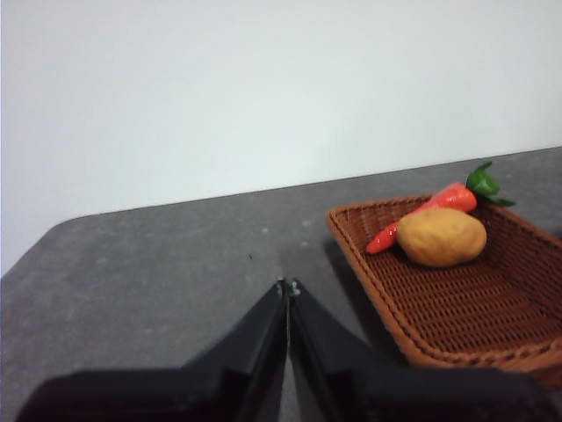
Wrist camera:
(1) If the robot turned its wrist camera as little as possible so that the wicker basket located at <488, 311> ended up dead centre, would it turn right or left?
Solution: Right.
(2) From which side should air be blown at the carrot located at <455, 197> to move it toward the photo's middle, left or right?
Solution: Right.
